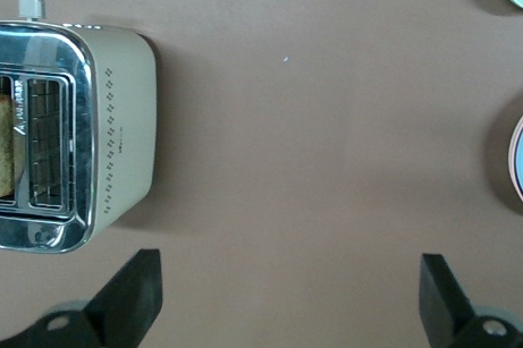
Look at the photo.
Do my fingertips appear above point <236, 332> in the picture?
Yes.
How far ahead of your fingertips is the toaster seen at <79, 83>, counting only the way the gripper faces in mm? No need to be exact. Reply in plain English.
Projected onto the approach axis, the distance from the fingertips to the toaster seen at <79, 83> comes to 289 millimeters.
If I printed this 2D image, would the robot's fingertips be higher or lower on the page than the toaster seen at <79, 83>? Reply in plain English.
In the 2D image, the robot's fingertips appear lower than the toaster seen at <79, 83>.
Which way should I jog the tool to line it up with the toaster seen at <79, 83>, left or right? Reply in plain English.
To reach the toaster seen at <79, 83>, the hand has to go left.
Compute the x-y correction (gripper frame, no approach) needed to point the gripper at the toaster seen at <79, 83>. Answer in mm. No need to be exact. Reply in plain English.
The in-plane displacement from the gripper axis to the toaster seen at <79, 83> amounts to 234 millimeters to the left and 66 millimeters up.
